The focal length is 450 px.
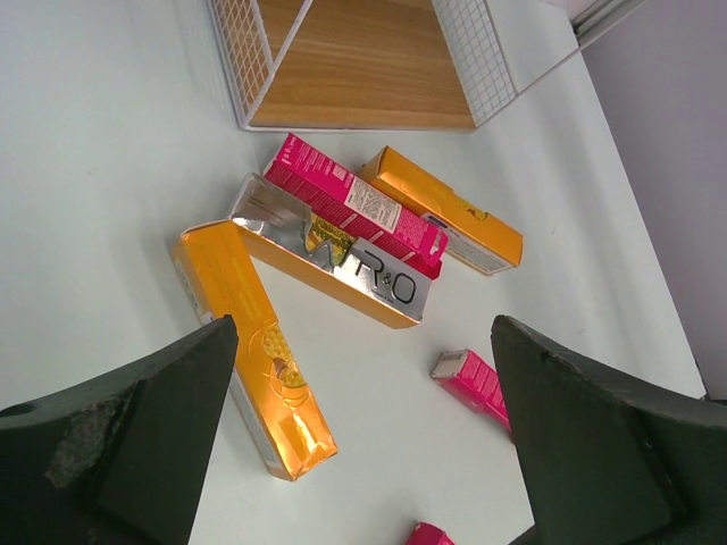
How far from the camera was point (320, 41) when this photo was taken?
1.486 ft

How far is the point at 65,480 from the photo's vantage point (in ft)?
0.222

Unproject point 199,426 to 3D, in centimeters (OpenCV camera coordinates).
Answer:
(-4.5, 4.1, 11.9)

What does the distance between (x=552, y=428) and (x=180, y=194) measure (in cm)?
33.1

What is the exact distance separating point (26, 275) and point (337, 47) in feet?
1.161

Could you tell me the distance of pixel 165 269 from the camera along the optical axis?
33.3 centimetres

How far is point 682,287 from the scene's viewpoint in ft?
2.541

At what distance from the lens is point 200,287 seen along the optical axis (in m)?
0.302

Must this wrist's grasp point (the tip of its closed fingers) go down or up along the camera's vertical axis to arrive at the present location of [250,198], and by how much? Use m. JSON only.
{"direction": "up", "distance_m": 0.077}

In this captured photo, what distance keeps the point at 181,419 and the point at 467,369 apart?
0.338 m

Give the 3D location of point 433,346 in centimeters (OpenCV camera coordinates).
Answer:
(6.6, 7.1, 44.4)

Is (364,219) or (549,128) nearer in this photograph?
(364,219)

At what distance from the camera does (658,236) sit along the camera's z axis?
794 millimetres

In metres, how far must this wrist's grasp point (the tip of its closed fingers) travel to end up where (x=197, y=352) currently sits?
0.054

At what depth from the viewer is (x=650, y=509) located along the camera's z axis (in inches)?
2.67

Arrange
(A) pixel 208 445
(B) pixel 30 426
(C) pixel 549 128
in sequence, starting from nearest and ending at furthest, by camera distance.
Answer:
(B) pixel 30 426, (A) pixel 208 445, (C) pixel 549 128

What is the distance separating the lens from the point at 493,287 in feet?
1.671

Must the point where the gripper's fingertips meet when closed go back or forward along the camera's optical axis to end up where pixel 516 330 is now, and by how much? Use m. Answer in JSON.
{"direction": "back", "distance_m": 0.022}

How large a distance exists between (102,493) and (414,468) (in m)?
0.360

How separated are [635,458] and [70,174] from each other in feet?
1.210

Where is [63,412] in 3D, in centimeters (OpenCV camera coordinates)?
(-5.1, 2.3, 7.4)

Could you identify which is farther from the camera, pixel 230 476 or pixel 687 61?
pixel 687 61

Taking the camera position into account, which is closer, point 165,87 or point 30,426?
point 30,426

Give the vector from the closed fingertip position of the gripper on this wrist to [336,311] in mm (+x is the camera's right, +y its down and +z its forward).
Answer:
(-26, 14, 249)

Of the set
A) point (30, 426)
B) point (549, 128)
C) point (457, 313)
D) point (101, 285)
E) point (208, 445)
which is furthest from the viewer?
point (549, 128)

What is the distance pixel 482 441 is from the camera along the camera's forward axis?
1.464 feet

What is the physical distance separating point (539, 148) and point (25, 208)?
0.597m
